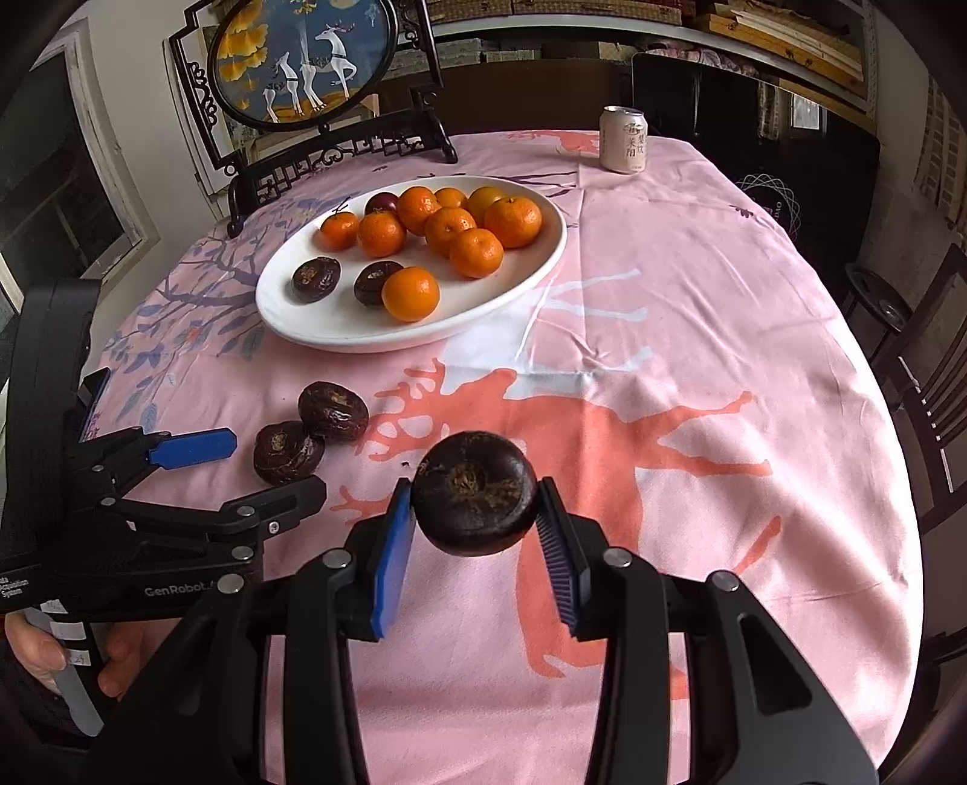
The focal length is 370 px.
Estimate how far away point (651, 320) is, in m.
0.223
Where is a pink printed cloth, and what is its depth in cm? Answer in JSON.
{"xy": [696, 396], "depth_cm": 18.4}
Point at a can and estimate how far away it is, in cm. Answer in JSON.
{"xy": [622, 142], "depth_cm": 36.8}
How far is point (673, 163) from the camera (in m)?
0.416
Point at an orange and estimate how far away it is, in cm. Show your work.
Pixel: (411, 293)
Endpoints: (386, 308), (435, 280)
Size in the image = sqrt((435 - 386)**2 + (308 - 280)**2) = 56 px
True size ~ 3.6 cm
Distance from the camera = focal length * true size / size in the image = 370 * 3.6 / 56 = 23.8 cm
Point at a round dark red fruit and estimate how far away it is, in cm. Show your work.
Pixel: (475, 486)
Endpoints: (411, 493), (536, 493)
Size in the image = 536 - 411 = 125 px
True size ~ 3.9 cm
Distance from the camera = focal length * true size / size in the image = 370 * 3.9 / 125 = 11.5 cm
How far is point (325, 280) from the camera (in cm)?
26.7
